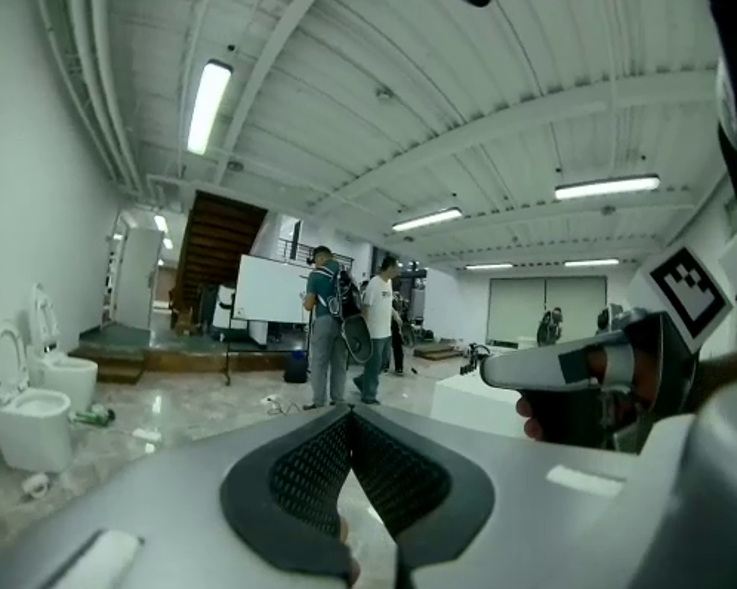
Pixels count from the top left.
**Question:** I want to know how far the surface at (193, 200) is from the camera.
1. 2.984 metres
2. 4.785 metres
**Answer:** 1.

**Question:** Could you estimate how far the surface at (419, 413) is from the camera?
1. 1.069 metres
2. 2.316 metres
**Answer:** 2.

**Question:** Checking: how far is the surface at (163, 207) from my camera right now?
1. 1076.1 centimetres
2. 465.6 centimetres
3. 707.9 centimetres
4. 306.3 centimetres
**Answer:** 4.

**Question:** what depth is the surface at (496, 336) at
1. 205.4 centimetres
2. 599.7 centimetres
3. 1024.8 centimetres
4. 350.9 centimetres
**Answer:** 2.

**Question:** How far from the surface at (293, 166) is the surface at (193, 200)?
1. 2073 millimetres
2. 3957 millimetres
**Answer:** 1.

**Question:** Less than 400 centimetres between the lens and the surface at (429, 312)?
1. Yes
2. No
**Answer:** 2.

